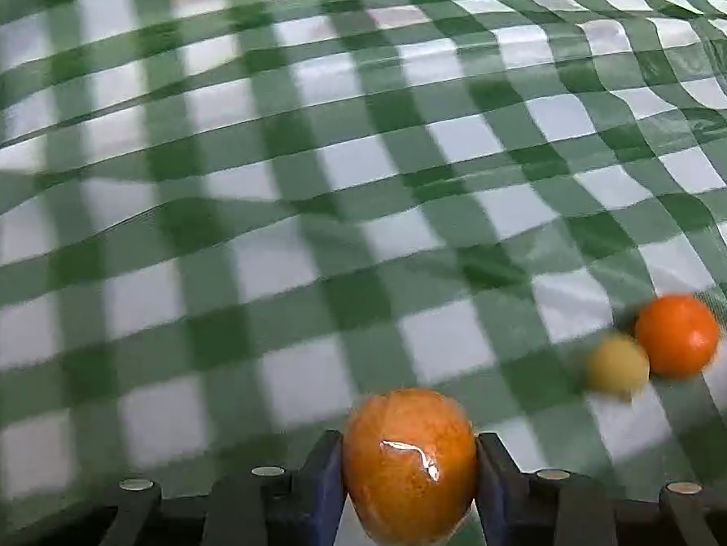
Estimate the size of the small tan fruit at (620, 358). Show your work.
True size: about 2.5 cm
Opposite edges: (611, 394), (626, 335)
Size in the image = sqrt((626 - 611)^2 + (394 - 335)^2) = 61 px
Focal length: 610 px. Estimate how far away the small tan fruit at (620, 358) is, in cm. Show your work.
Depth = focal length * true size / size in the image = 610 * 2.5 / 61 = 25.0 cm
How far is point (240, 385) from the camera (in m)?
0.24
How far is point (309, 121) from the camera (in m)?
0.31
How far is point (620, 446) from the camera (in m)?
0.23
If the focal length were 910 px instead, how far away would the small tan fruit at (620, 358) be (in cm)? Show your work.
Depth = focal length * true size / size in the image = 910 * 2.5 / 61 = 37.3 cm
